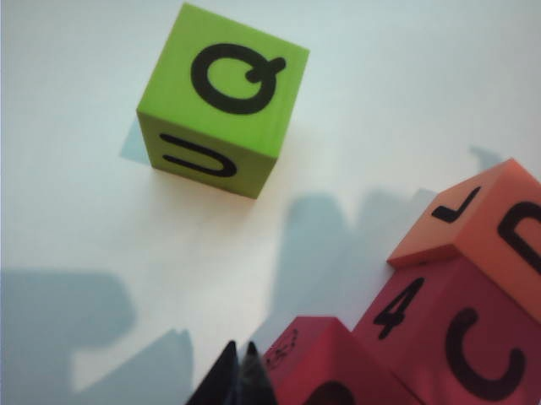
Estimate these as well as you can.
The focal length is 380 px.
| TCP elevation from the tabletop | 74 millimeters |
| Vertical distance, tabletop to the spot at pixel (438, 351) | 50 millimeters |
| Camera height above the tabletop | 175 millimeters |
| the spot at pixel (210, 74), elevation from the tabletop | 50 millimeters |
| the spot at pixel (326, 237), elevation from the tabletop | 0 millimeters |
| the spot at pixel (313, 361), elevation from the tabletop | 51 millimeters |
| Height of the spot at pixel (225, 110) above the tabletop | 50 millimeters |
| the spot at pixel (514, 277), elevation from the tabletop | 50 millimeters |
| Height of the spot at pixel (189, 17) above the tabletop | 50 millimeters |
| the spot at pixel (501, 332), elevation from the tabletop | 50 millimeters |
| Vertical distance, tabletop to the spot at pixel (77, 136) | 0 millimeters |
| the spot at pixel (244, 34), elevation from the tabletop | 50 millimeters |
